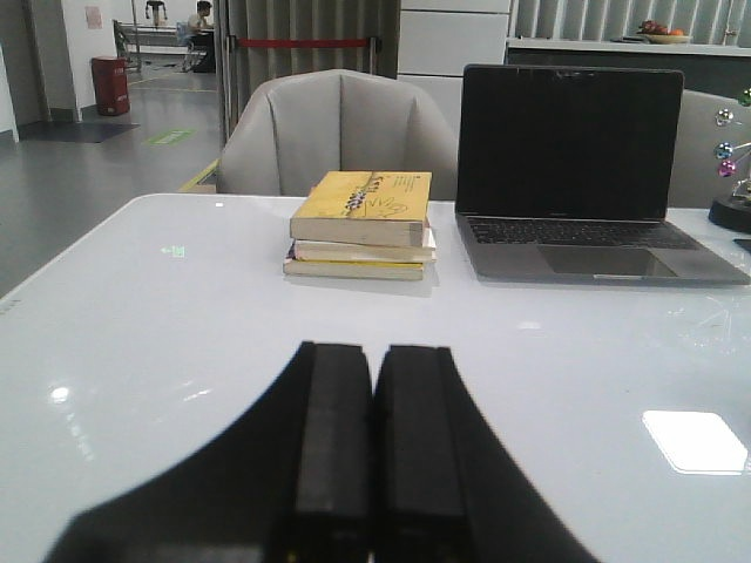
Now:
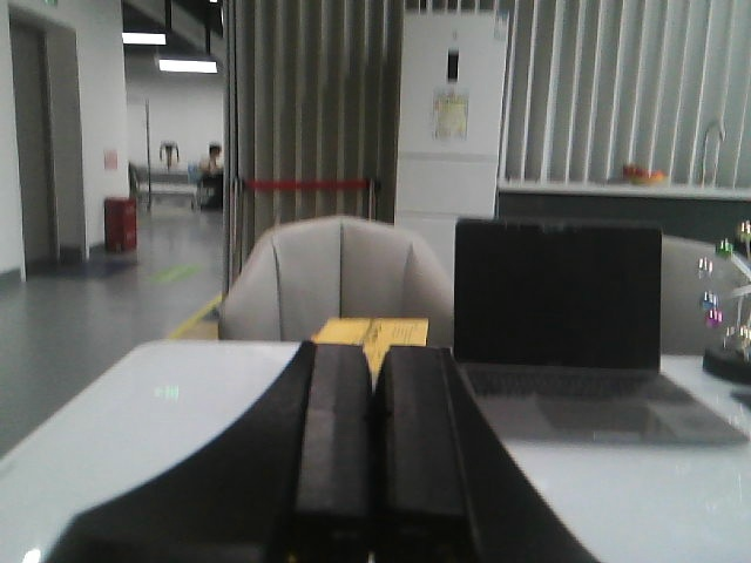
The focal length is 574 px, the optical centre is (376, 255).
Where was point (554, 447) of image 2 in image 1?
[554, 288]
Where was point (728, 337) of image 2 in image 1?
[739, 185]
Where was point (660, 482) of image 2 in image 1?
[657, 318]
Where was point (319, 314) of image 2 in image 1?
[319, 169]
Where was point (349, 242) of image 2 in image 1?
[348, 95]
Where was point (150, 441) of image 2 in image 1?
[153, 281]
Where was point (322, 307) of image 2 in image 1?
[321, 162]
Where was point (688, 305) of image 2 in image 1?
[701, 157]
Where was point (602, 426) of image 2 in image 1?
[603, 269]
